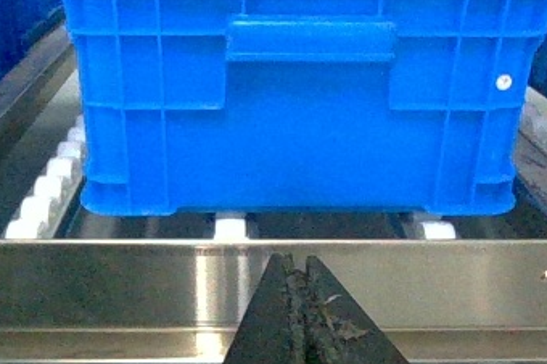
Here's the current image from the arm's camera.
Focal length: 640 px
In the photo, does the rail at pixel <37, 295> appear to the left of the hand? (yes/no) Yes.
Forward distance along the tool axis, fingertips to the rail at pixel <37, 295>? 244 mm.
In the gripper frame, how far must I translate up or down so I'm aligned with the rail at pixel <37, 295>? Down by 219 mm.
